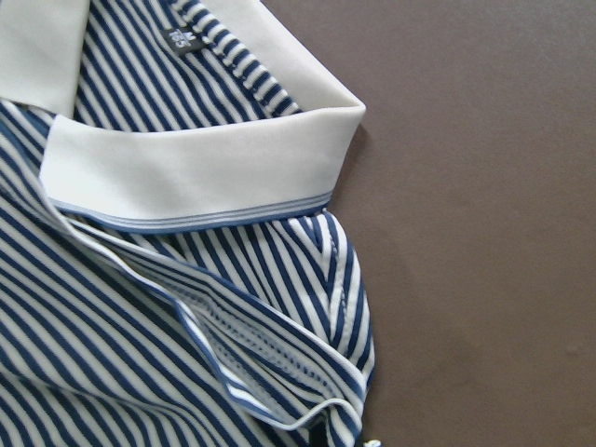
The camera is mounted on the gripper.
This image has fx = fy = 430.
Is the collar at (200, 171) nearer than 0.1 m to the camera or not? Nope.
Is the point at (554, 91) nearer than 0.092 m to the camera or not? Nope.
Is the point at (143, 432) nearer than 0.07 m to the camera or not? Nope.
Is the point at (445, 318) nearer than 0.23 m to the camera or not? Yep.
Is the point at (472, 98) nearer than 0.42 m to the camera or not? Yep.
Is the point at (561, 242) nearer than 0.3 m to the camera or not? Yep.
